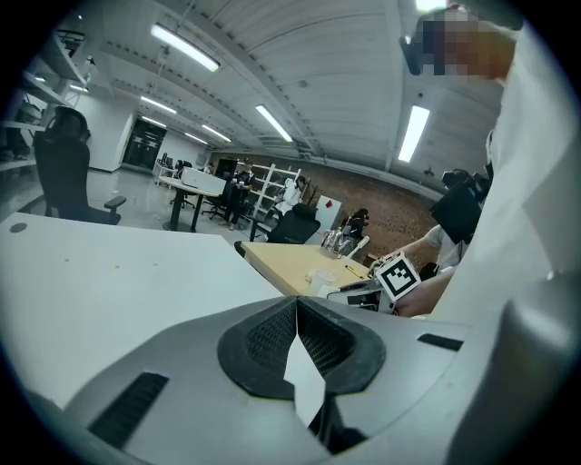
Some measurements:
| depth at the spot at <183, 226> | 2.00 m |
| far object the spot at <376, 202> vs the spot at <261, 193> | the spot at <261, 193> |
| camera-to-spot at <403, 314> distance | 0.21 m |
